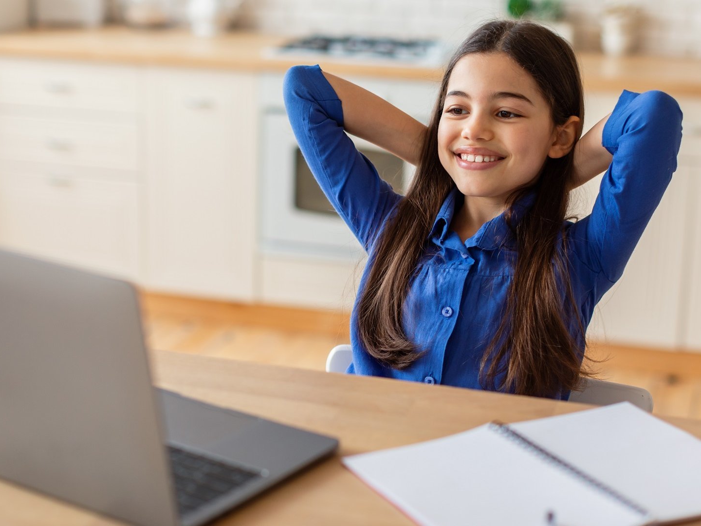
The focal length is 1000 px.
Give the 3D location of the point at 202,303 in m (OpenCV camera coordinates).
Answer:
(-0.50, 0.13, 3.32)

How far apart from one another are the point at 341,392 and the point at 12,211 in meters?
2.55

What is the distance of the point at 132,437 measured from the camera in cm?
75

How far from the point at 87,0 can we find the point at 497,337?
2.79 meters

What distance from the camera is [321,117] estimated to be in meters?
1.51

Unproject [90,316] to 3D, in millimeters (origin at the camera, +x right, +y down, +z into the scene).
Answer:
(-190, 39, 724)

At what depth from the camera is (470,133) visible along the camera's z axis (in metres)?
1.34

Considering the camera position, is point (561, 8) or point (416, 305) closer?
point (416, 305)

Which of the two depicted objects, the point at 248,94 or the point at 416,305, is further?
the point at 248,94

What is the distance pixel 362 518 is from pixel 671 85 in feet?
7.00

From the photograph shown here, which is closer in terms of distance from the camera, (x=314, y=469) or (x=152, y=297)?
(x=314, y=469)

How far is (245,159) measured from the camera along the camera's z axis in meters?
3.07

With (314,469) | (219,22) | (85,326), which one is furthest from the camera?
(219,22)

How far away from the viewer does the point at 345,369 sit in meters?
1.44

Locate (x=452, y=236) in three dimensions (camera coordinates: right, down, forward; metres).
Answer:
(0.15, -0.04, 1.42)

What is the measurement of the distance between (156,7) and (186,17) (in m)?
0.13

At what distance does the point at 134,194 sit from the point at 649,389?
66.7 inches

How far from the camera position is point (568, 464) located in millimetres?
899

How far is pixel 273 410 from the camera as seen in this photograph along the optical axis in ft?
3.33

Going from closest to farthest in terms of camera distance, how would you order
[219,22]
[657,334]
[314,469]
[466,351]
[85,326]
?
1. [85,326]
2. [314,469]
3. [466,351]
4. [657,334]
5. [219,22]

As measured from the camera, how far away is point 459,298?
1349mm

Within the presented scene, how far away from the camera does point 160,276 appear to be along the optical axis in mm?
3275

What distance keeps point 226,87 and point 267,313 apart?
0.75 m
